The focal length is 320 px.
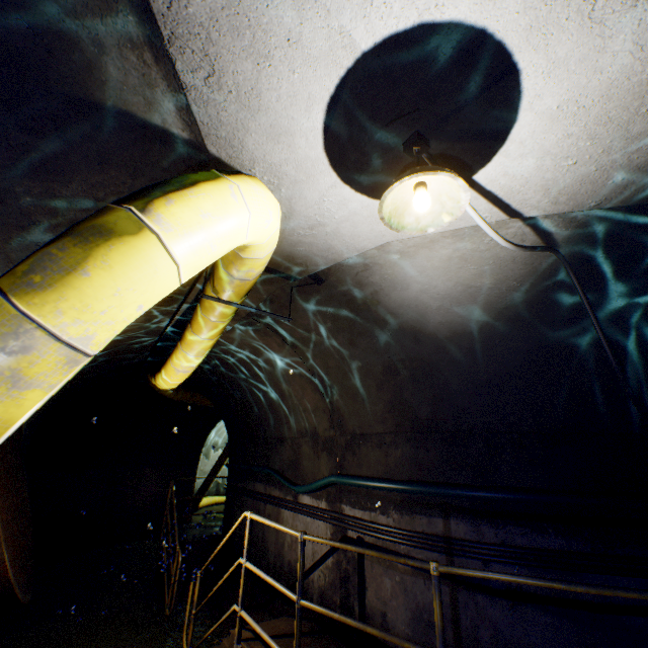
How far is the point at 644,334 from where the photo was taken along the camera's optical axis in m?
3.17

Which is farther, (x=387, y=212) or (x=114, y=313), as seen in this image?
(x=387, y=212)

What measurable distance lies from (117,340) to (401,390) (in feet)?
15.8

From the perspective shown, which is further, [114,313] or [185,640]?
[185,640]

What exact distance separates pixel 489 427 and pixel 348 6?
374cm

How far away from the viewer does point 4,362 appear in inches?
41.8

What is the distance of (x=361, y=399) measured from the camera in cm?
453

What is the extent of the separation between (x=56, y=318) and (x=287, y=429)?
5620mm

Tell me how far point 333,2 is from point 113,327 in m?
1.66

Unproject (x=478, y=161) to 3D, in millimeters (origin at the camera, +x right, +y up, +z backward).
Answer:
(1008, 1061, -2115)

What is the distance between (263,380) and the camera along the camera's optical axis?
6426mm

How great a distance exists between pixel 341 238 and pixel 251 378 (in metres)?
4.55

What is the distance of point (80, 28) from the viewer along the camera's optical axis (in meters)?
1.52

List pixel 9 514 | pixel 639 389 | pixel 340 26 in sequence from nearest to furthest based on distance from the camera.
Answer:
pixel 340 26
pixel 639 389
pixel 9 514

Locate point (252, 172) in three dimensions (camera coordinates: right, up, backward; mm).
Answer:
(-498, 1056, -2260)

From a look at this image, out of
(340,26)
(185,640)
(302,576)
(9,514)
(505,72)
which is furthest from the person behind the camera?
(185,640)

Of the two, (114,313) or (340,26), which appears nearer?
(114,313)

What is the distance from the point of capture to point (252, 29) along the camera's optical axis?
4.91ft

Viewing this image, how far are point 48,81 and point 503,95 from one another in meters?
2.35

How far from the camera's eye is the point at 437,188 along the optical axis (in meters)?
1.85

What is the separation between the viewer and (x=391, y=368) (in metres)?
4.08

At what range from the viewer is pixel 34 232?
2.26 m

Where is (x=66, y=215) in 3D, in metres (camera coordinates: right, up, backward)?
(-1.83, 0.77, -2.30)
